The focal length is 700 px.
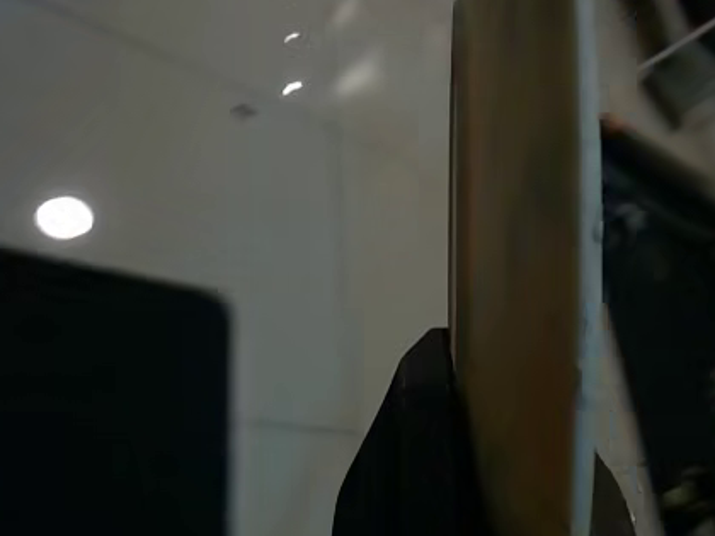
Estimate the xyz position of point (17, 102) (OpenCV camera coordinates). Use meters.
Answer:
(-0.414, -0.203, 0.879)

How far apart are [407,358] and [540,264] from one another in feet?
0.118

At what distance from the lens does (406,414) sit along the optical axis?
0.257 ft

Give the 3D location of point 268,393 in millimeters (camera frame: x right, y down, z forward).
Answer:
(-115, 163, 907)

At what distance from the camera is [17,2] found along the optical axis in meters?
0.917

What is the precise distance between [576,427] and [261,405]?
0.861m

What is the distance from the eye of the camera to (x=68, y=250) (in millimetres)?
835

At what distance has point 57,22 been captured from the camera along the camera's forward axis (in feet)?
3.071

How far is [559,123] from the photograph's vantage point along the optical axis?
0.058 metres

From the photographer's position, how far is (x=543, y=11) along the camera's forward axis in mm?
62

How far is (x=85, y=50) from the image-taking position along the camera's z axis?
94.5cm

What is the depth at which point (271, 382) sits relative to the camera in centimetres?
91.9

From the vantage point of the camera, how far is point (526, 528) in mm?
61

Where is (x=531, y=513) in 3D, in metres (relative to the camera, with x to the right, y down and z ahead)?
(0.016, 0.022, 0.060)
